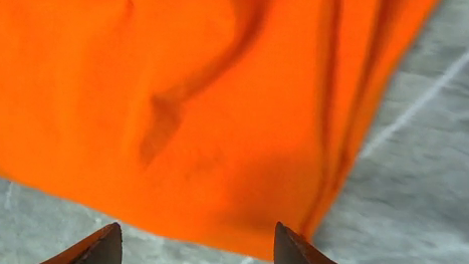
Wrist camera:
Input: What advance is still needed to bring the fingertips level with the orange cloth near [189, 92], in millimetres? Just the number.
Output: 62
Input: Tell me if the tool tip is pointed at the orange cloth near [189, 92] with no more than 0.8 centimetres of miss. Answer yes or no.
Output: no
